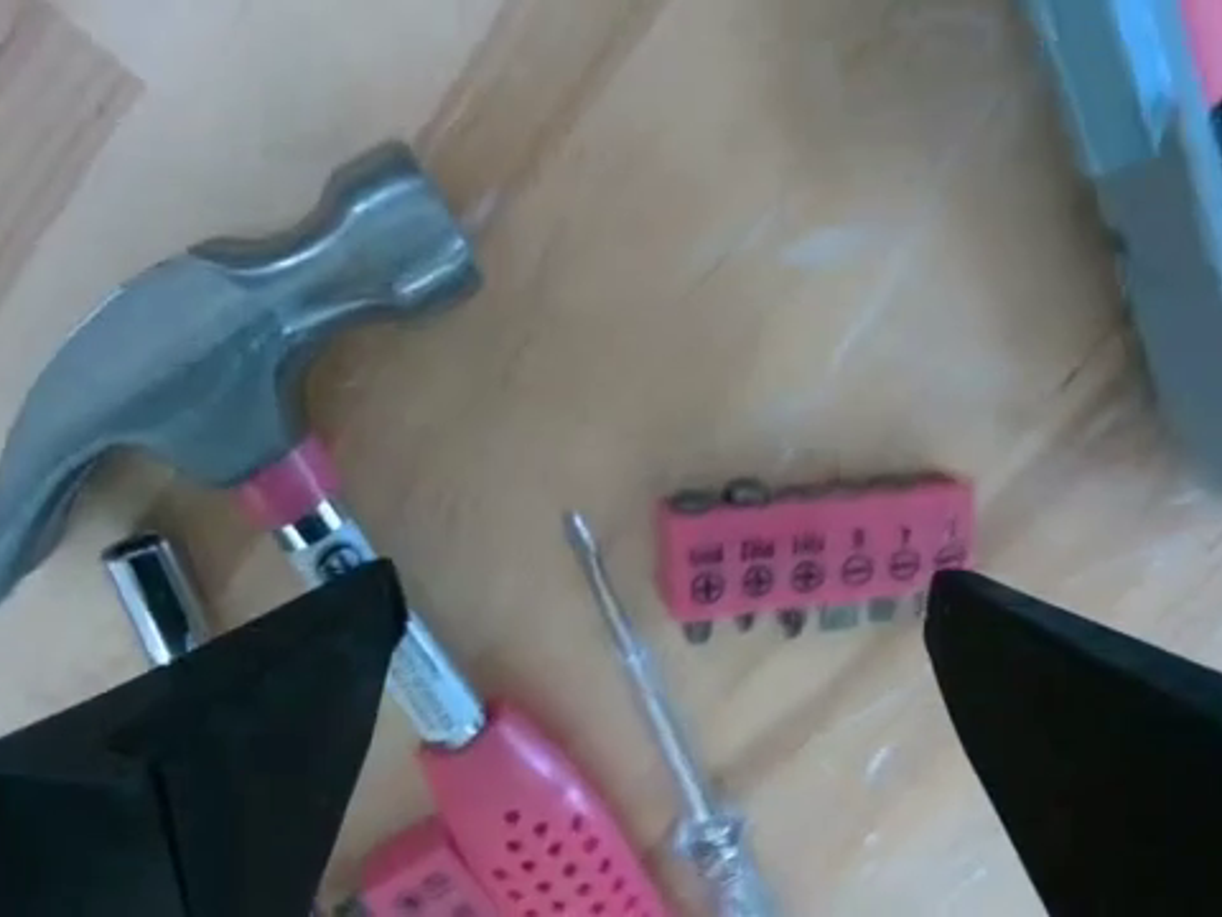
[request] Please estimate the real-world length of the red bit holder at (823, 548), taking its longest visible dimension.
[A] 15.5 centimetres
[B] 7.4 centimetres
[C] 5.1 centimetres
[D] 10.7 centimetres
[reply] C
[request] Compute the depth of the thin screwdriver in camera coordinates.
[A] 14.7 centimetres
[B] 23.7 centimetres
[reply] A
[request] Between the thin screwdriver at (711, 844) and the red bit holder at (823, 548), how far is it?
[A] 6.1 centimetres
[B] 11.3 centimetres
[C] 21.0 centimetres
[D] 39.1 centimetres
[reply] A
